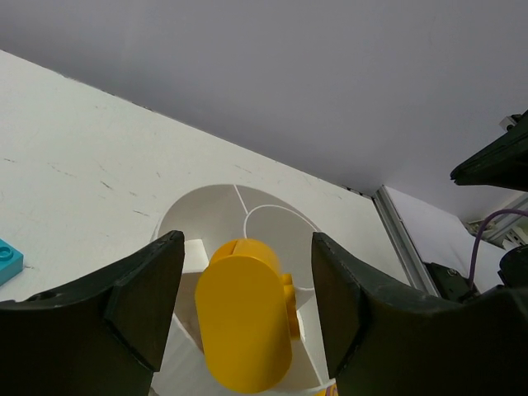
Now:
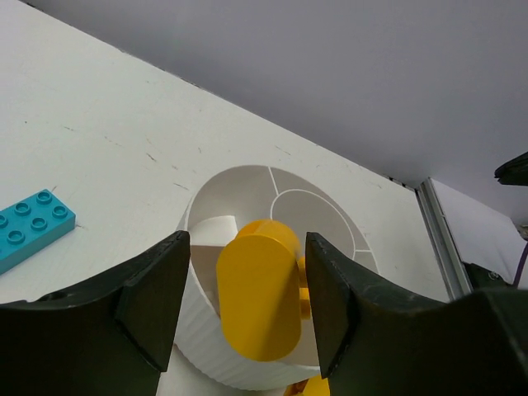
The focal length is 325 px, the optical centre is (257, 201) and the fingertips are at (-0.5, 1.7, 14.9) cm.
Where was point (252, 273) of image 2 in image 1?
[234, 299]
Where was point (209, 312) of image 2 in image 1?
[190, 346]
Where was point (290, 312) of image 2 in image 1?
[279, 334]
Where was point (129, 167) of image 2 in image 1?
[83, 197]
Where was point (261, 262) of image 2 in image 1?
[243, 286]
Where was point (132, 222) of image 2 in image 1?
[90, 256]
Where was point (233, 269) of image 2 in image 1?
[213, 296]
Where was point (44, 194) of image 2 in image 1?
out of view
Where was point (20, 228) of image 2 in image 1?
out of view
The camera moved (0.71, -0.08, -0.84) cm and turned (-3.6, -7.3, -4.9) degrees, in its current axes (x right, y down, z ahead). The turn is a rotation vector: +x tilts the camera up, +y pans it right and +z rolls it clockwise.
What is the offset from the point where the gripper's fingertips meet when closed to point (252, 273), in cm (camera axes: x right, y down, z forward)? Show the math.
In image 1: (234, 299)
Lens distortion: small
Without the rotation = (234, 299) rotated by (3.6, 7.3, 4.9) degrees = (268, 276)
Shift in x = 268 − 252 = 16 px
Pixels from centre = 268 − 257 = 11 px
Depth = (focal length × move right − pixels from centre × move ahead) ÷ shift = (325 × 0.71 − 11 × (-0.84)) ÷ 16 = (230.75 − (-9.24)) ÷ 16 = 239.99 ÷ 16 = 15.0 cm
Right of the camera = (x − centre x) × depth ÷ focal length = (252 − 257) × 15.0 ÷ 325 = -0.2 cm
Down from the camera = (y − centre y) × depth ÷ focal length = (273 − 201) × 15.0 ÷ 325 = 3.3 cm
From the fingertips = (right, down, depth) − fingertips = (-0.2, 3.3, 15.0) − (-0.5, 1.7, 14.9) = (0.3, 1.6, 0.1) cm
Between the fingers? maybe
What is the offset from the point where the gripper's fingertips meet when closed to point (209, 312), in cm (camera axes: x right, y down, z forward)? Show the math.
In image 1: (190, 346)
Lens distortion: small, but there's too little parallax to triangulate reliably
Depth by eye ≈ 16.9 cm
Right of the camera = (x − centre x) × depth ÷ focal length = (209 − 257) × 16.9 ÷ 325 = -2.5 cm
Down from the camera = (y − centre y) × depth ÷ focal length = (312 − 201) × 16.9 ÷ 325 = 5.8 cm
From the fingertips = (right, down, depth) − fingertips = (-2.5, 5.8, 16.9) − (-0.5, 1.7, 14.9) = (-2.0, 4.1, 2.0) cm
Between the fingers? no
